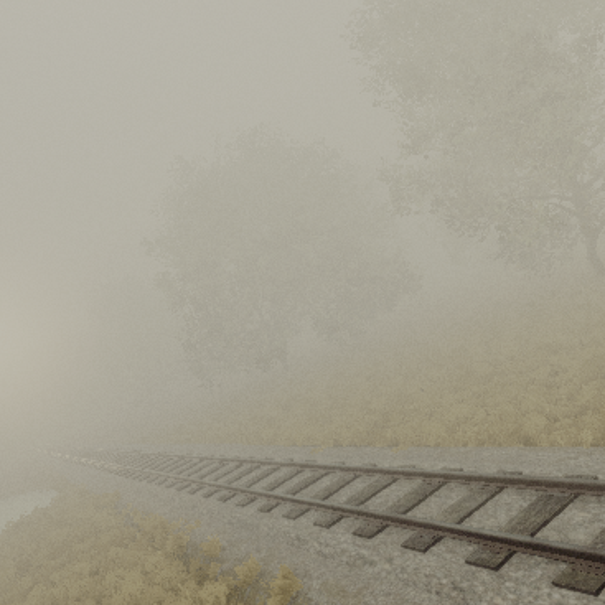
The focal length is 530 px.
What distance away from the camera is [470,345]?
2301 centimetres

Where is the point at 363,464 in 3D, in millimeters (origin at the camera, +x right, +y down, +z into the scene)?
(1349, 3889, 12702)

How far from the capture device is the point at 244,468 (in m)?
16.6

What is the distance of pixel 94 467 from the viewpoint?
1179 inches

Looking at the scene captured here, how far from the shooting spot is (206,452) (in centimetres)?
2168

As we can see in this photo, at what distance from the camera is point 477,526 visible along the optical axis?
27.1 feet

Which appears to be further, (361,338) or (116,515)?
(361,338)

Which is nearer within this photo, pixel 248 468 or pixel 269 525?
pixel 269 525

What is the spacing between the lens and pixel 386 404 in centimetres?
1948

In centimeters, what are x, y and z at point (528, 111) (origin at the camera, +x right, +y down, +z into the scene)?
(774, -667, 2097)

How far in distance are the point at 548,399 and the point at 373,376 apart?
11784mm

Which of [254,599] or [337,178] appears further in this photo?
[337,178]

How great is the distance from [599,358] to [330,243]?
27768 millimetres

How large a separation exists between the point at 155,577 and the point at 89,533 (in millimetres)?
7695

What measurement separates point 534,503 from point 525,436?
13.5 feet

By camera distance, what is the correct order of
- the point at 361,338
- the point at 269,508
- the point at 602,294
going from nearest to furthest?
the point at 269,508 → the point at 602,294 → the point at 361,338

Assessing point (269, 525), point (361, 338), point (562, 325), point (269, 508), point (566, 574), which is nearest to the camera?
point (566, 574)

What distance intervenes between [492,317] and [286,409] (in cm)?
1082

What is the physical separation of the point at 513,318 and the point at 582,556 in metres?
19.2

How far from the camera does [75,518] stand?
794 inches

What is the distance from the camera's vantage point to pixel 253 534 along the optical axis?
11.4m
